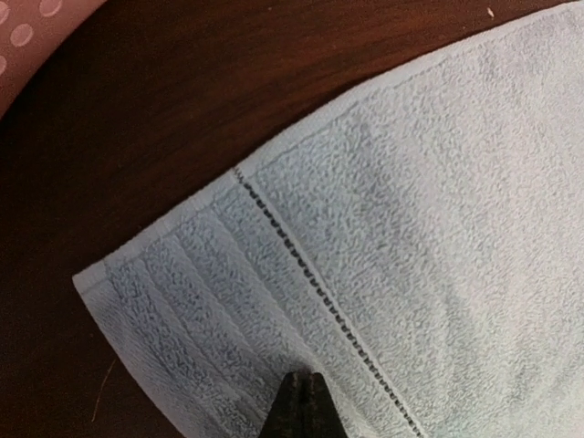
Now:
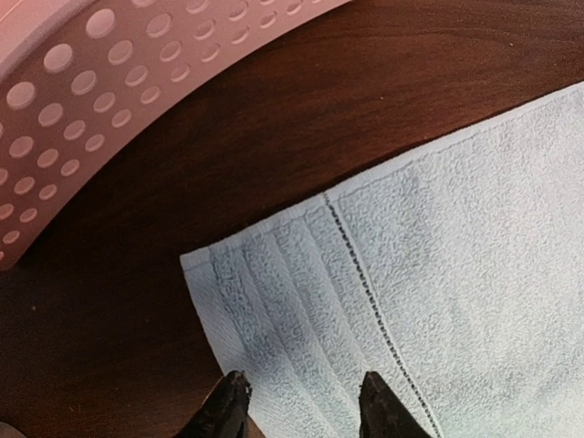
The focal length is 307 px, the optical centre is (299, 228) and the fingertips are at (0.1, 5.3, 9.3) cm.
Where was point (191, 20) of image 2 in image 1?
out of view
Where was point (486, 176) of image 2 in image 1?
[467, 113]
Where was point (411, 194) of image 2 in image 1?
[361, 148]
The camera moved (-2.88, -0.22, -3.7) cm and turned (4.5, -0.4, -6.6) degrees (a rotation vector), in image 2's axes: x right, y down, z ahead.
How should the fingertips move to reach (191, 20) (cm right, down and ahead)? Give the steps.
In image 1: out of view, so can't triangulate
Estimated depth ~ 8.4 cm
Right of the camera ~ -3.7 cm
Down from the camera ~ -7.1 cm
Offset = (right, down, depth) - fingertips = (-3.7, -7.1, 8.4) - (0.1, 5.3, 9.3) = (-3.8, -12.4, -0.9) cm
Would the fingertips close on that exact spot? no
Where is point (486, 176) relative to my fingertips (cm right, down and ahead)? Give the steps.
In image 1: (467, 113)
Lens distortion: too large to triangulate
Estimated depth ~ 13.9 cm
Right of the camera ~ 9.8 cm
Down from the camera ~ -2.7 cm
Offset = (right, down, depth) - fingertips = (9.8, -2.7, 13.9) - (0.1, 5.3, 9.3) = (9.7, -8.0, 4.6) cm
Would the fingertips close on that exact spot? no
